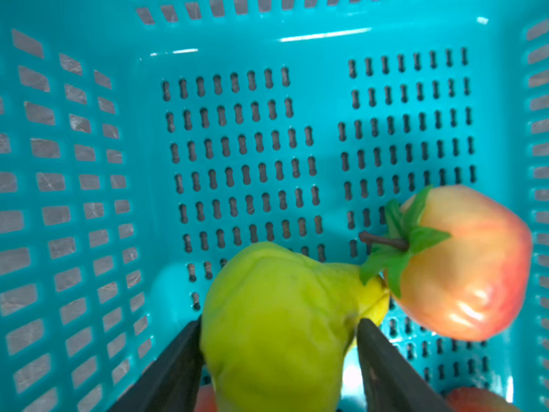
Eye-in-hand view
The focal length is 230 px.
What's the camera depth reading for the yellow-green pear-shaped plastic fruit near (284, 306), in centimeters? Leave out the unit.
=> 7.4
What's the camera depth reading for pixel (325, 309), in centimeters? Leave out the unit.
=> 7.9
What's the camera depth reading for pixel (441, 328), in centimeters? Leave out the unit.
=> 8.9
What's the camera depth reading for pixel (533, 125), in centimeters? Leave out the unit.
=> 11.4
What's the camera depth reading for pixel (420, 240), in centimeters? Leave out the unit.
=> 8.5
